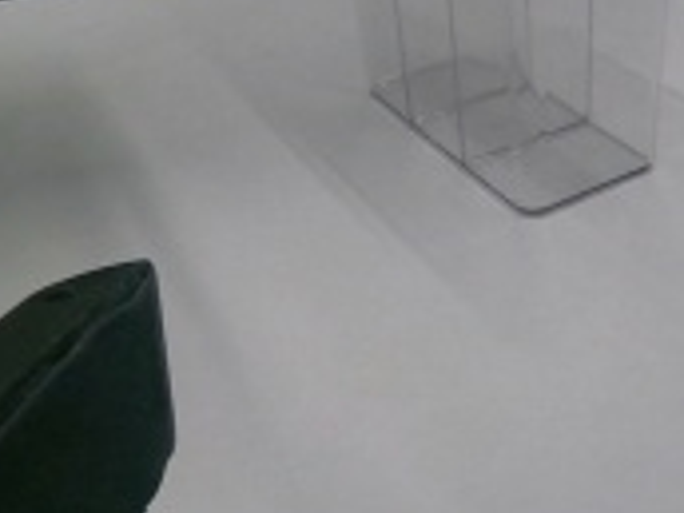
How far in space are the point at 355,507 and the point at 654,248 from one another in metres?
0.130

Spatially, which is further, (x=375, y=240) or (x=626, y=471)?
(x=375, y=240)

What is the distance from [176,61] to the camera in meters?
0.439

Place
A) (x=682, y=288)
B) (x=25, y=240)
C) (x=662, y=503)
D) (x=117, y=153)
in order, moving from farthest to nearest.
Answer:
(x=117, y=153), (x=25, y=240), (x=682, y=288), (x=662, y=503)

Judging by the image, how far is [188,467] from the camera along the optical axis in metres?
0.230

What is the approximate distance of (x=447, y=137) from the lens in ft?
1.060

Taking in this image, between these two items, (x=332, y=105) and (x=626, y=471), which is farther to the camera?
(x=332, y=105)

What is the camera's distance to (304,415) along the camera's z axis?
23.7 centimetres

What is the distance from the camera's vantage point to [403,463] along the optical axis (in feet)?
0.716

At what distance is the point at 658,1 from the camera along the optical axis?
0.264m

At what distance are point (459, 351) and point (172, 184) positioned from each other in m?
0.148

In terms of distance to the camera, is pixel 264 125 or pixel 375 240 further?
pixel 264 125

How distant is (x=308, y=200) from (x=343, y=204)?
14mm

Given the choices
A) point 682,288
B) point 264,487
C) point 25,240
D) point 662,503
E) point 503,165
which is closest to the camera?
point 662,503

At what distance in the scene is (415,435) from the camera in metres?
0.225

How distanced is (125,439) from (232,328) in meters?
0.186

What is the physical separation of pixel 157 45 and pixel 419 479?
313mm

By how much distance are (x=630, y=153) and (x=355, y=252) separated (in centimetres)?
10.3

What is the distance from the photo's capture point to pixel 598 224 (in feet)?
0.931

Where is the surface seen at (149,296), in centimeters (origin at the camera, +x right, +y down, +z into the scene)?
(-1.9, 0.4, 9.1)

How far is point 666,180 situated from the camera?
297 millimetres

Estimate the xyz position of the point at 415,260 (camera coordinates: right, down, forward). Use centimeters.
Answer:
(2.5, 0.1, 28.3)

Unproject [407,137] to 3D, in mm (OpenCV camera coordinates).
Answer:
(27, -48, 350)
